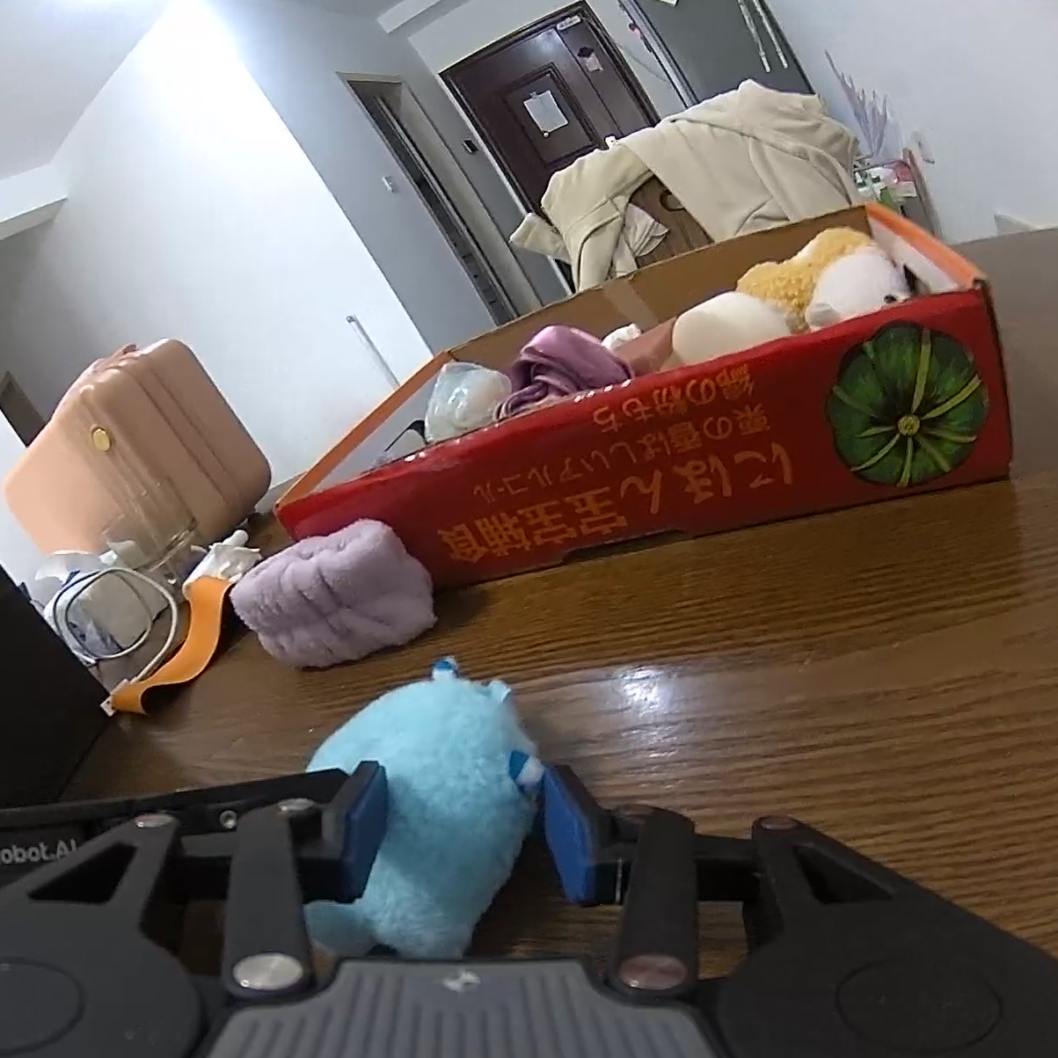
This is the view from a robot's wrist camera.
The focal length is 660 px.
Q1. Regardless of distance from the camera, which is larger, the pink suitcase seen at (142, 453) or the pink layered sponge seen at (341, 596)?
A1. the pink suitcase

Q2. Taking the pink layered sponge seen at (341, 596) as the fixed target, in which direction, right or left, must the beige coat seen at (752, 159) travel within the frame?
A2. left

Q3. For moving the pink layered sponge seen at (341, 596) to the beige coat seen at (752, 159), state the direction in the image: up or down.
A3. up

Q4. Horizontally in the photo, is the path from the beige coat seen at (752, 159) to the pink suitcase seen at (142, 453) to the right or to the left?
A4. left

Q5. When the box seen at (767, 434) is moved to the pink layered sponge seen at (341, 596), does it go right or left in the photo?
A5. left

